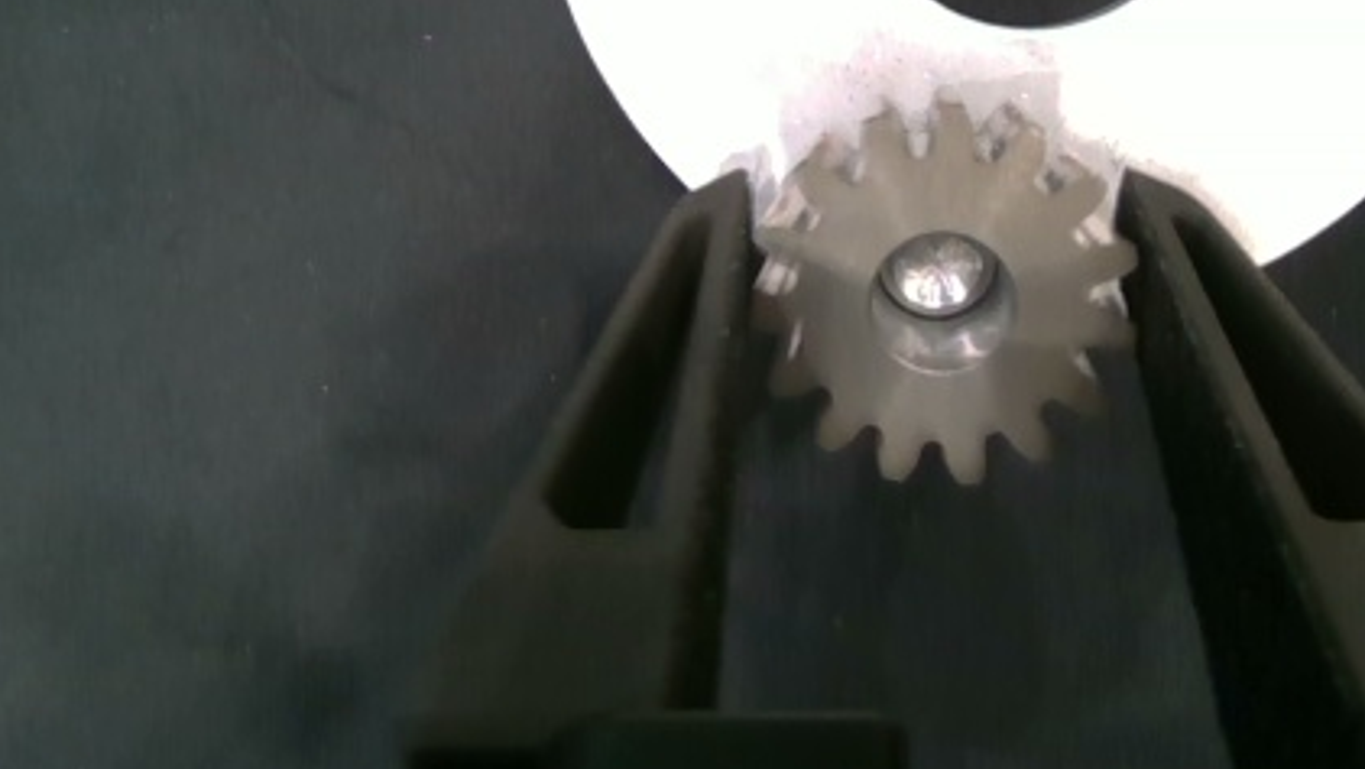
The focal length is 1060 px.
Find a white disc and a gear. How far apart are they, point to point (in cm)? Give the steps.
White disc: pixel (1262, 79), depth: about 14.5 cm
Gear: pixel (945, 264), depth: about 12.2 cm
Difference in the image plane: about 5.3 cm
Depth difference = 14.5 - 12.2 = 2.3 cm
Straight-line distance = sqrt(difference in the image plane^2 + depth difference^2) = sqrt(5.3^2 + 2.3^2) = 5.8 cm
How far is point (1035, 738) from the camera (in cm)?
18.2
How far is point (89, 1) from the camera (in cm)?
15.9
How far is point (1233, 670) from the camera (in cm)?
8.4
